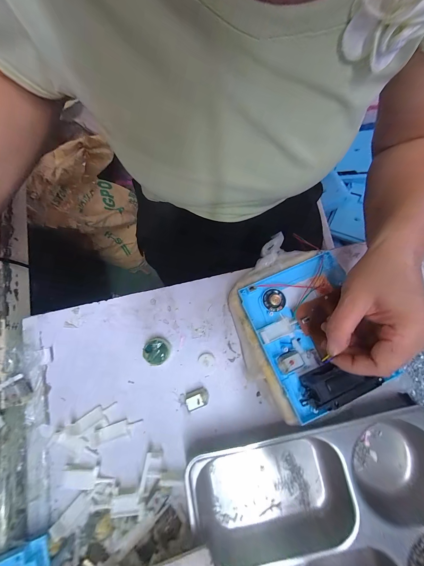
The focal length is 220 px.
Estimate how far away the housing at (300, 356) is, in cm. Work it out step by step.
Edge pixels: (285, 268), (349, 402)
True size ≈ 17.5 cm
Size in the image = sqrt((349 - 285)^2 + (402 - 268)^2) = 148 px
Distance = focal length * true size / size in the image = 220 * 17.5 / 148 = 26.0 cm
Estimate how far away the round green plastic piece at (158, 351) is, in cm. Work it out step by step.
Edge pixels: (156, 336), (156, 365)
True size ≈ 3.8 cm
Size in the image = 365 - 336 = 29 px
Distance = focal length * true size / size in the image = 220 * 3.8 / 29 = 28.8 cm
